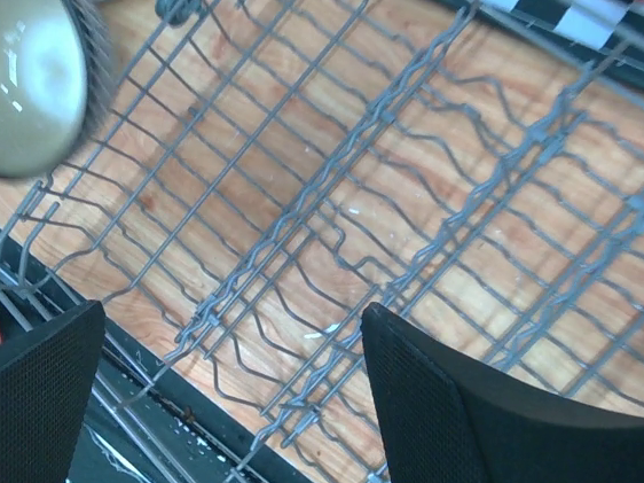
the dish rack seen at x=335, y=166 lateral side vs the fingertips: Right.
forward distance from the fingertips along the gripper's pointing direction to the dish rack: 0.252 m.
